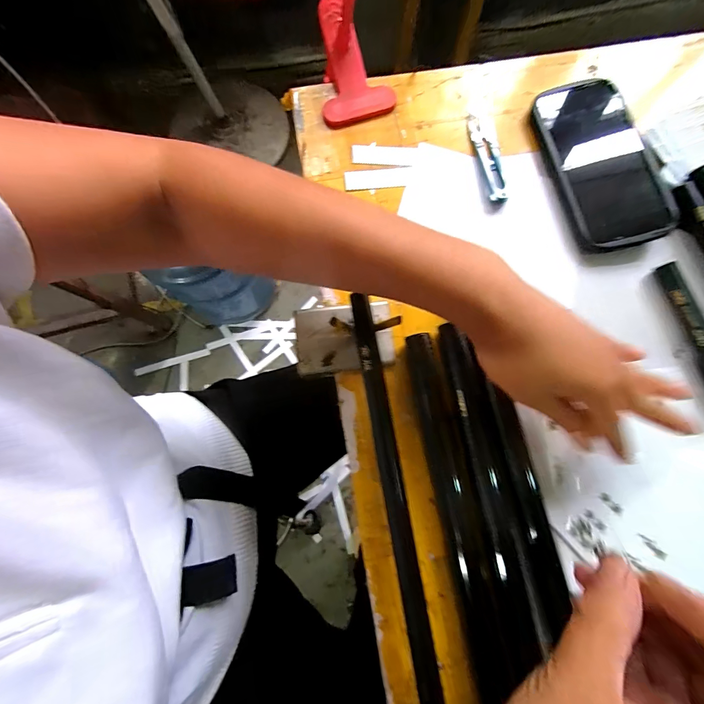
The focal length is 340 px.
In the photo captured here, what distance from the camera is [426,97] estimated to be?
1.127 feet

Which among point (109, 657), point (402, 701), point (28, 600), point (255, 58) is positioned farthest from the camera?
point (255, 58)

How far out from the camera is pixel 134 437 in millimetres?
276

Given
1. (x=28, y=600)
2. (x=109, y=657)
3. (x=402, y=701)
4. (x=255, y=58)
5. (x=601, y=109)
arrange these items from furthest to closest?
(x=255, y=58) → (x=601, y=109) → (x=402, y=701) → (x=109, y=657) → (x=28, y=600)

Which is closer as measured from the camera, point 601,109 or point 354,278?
point 354,278

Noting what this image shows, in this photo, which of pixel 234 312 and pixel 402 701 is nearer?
pixel 402 701

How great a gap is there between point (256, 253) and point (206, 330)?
2.946 ft

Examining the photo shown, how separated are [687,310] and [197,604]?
48.7cm

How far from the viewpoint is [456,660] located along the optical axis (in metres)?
0.248

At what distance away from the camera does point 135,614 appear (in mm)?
213

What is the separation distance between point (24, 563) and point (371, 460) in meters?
0.205

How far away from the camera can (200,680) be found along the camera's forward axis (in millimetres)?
310

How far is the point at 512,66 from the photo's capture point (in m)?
0.344

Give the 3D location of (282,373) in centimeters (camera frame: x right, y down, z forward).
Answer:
(-10.6, 3.2, 51.8)

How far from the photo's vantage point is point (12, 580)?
0.163 meters

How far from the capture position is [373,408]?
0.941ft

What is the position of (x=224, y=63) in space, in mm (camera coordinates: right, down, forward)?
(-459, -1040, 1235)

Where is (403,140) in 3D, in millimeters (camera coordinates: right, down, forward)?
(50, -206, 334)

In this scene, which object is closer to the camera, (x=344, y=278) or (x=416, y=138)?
(x=344, y=278)

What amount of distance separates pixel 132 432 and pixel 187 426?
0.115m

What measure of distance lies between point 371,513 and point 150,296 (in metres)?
1.067

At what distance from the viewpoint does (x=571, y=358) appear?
194 millimetres

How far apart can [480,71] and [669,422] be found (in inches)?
14.19
